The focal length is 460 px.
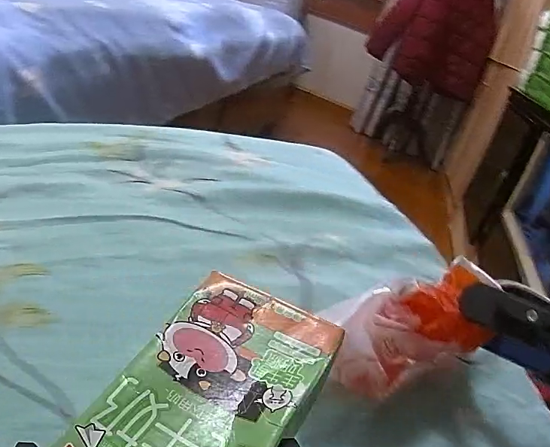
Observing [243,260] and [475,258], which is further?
[475,258]

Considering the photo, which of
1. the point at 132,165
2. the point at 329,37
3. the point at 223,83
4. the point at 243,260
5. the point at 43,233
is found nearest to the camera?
the point at 43,233

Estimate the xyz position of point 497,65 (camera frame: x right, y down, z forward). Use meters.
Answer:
(0.983, -0.715, 1.765)

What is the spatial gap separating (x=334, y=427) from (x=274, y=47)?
1.332m

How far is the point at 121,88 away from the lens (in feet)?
2.085

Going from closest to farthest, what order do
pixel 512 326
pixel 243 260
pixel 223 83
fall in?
1. pixel 512 326
2. pixel 243 260
3. pixel 223 83

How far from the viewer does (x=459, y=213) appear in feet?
5.446

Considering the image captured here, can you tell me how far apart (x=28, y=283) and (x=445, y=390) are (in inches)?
8.20

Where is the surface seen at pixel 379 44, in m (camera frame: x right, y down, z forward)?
(0.495, -0.806, 1.934)

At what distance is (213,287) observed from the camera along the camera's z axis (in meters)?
0.138

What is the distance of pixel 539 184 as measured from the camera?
1081 millimetres

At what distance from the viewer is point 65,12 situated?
540 millimetres

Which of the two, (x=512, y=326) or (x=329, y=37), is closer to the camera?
(x=512, y=326)

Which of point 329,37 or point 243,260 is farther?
point 329,37

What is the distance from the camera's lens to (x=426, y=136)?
2354 mm

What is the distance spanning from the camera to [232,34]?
41.68 inches

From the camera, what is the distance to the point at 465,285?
0.679ft

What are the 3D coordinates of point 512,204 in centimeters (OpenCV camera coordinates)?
(68.1, -9.0, 120.8)

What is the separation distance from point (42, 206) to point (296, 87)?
2534 mm

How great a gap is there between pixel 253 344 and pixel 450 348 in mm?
106

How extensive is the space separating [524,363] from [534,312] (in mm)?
42

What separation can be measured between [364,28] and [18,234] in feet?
8.192

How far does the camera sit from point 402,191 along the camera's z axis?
1896 millimetres
